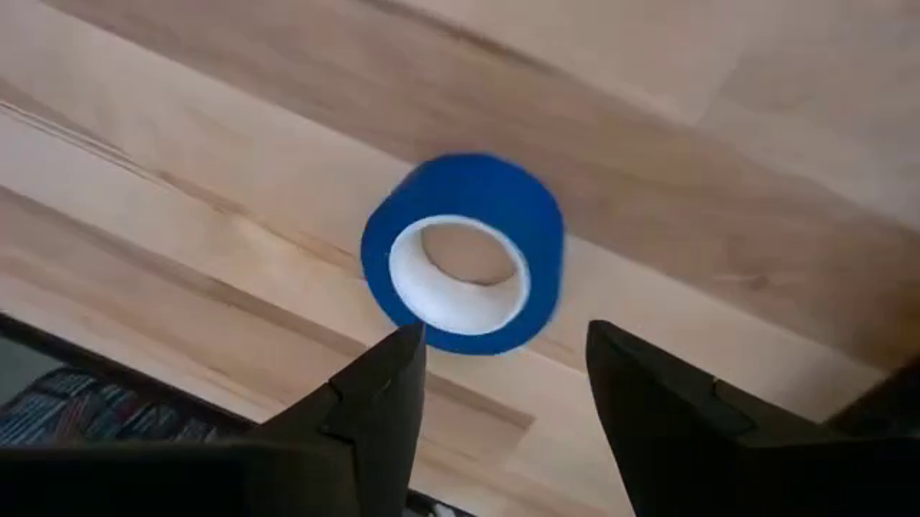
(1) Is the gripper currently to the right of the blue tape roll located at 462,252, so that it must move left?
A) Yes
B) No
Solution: A)
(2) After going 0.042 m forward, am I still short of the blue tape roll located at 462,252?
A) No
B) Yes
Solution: B)
